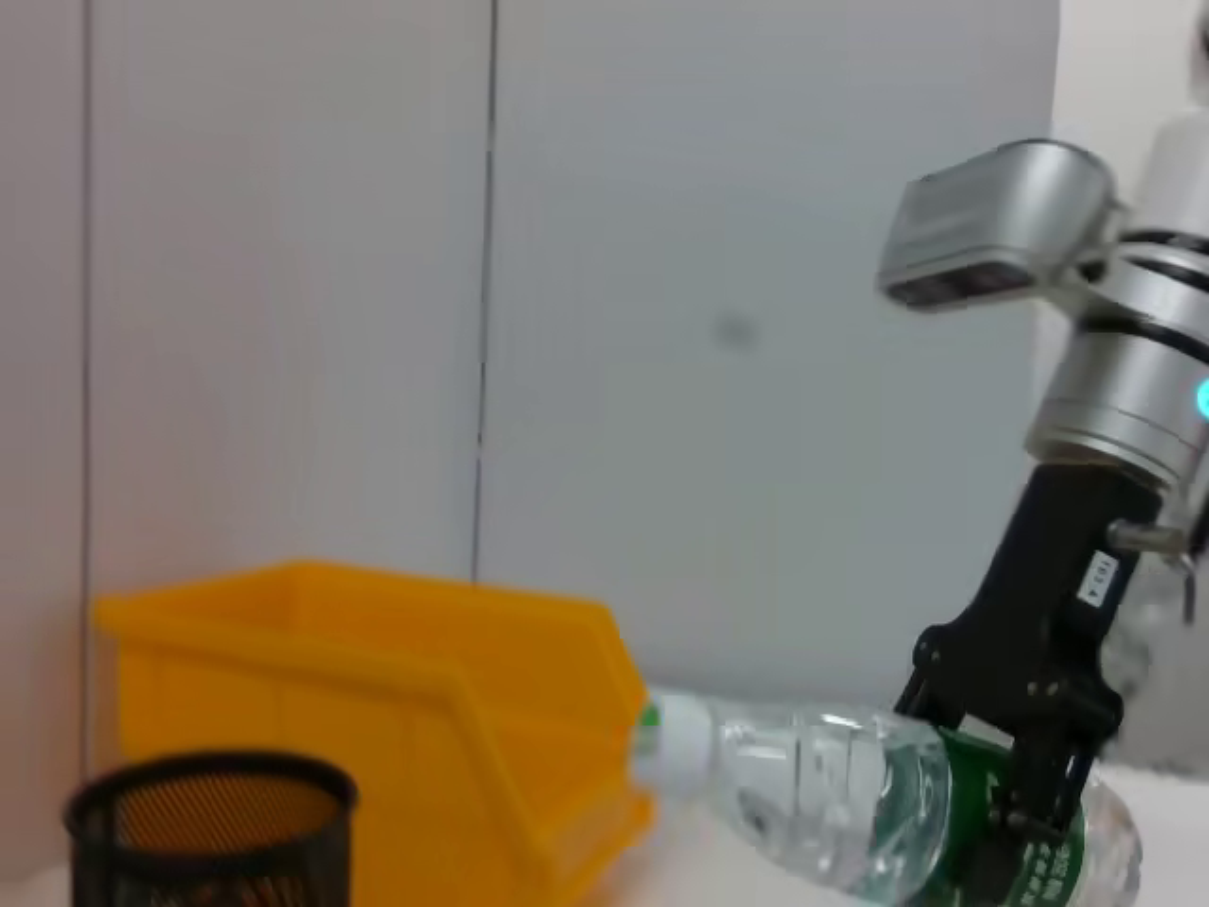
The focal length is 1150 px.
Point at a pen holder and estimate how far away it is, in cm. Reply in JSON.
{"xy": [210, 824], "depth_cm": 37.6}
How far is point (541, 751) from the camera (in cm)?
55.8
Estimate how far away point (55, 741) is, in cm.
52.3
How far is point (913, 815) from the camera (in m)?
0.322
